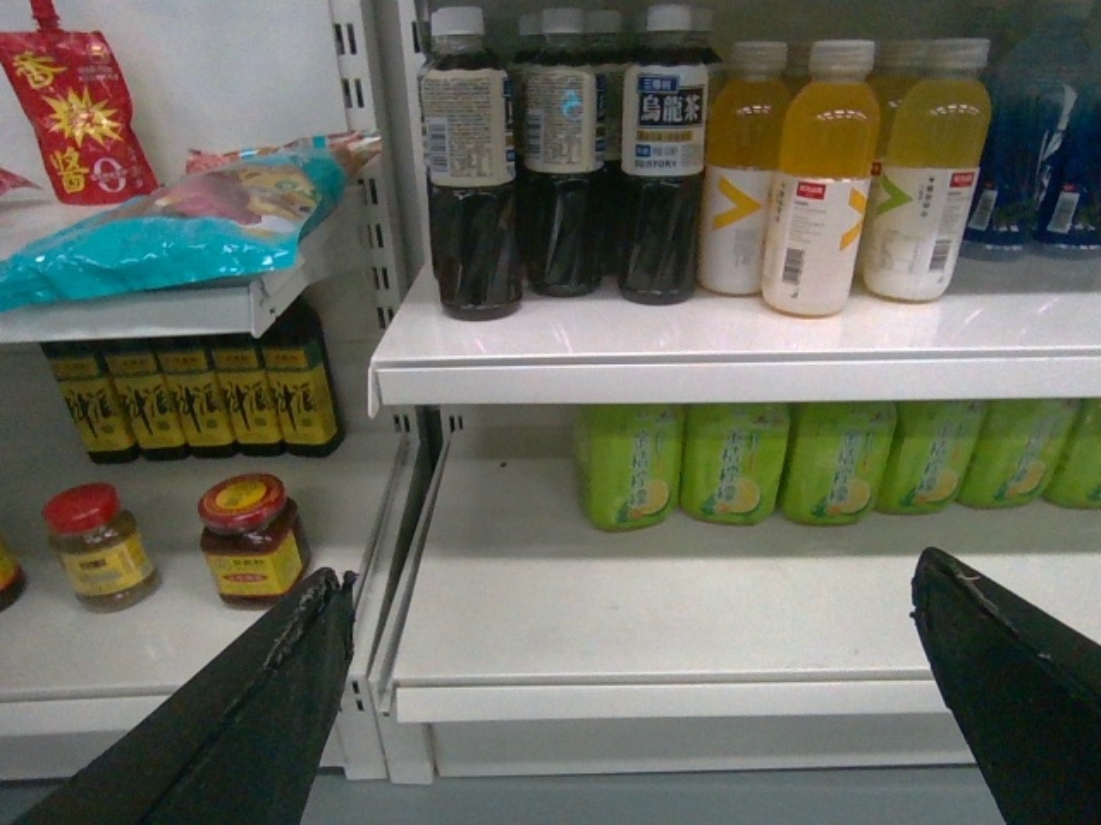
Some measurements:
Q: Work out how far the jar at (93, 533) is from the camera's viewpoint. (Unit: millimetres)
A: Around 600 mm.
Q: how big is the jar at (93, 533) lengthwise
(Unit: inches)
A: around 4.7 in
